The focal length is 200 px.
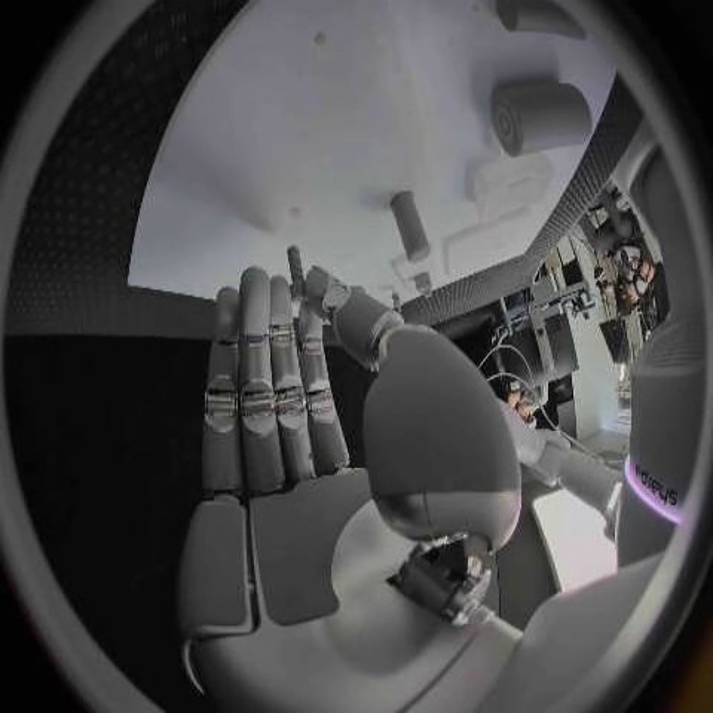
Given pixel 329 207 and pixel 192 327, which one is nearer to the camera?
pixel 329 207

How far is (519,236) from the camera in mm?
212

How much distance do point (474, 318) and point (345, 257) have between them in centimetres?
132.7

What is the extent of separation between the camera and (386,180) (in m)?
0.110

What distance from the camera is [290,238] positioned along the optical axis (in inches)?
5.58

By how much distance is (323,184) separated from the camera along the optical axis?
3.98 inches

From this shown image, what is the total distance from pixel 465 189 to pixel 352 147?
0.109 meters

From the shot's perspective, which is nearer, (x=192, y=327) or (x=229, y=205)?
(x=229, y=205)

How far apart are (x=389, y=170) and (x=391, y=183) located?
0.033ft

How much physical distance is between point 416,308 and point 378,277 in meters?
0.223

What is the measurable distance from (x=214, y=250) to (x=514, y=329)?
144.3 centimetres

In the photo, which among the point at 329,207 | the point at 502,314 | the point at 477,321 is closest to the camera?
the point at 329,207

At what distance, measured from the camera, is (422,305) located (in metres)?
0.435

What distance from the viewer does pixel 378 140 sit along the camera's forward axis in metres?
0.084

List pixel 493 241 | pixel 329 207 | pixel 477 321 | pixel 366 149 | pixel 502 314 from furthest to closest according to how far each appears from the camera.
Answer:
pixel 477 321 → pixel 502 314 → pixel 493 241 → pixel 329 207 → pixel 366 149

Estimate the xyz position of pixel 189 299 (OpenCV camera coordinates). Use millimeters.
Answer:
(-179, -49, 172)

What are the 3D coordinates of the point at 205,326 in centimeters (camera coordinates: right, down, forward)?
(-20.5, -3.3, 23.3)

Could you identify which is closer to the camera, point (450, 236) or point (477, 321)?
point (450, 236)

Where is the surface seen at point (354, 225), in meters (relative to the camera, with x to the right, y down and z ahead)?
(0.002, -0.082, 0.144)

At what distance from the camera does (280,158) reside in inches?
3.04

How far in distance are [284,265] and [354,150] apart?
0.361 feet

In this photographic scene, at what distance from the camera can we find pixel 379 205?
129mm

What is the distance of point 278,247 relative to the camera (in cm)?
14.8
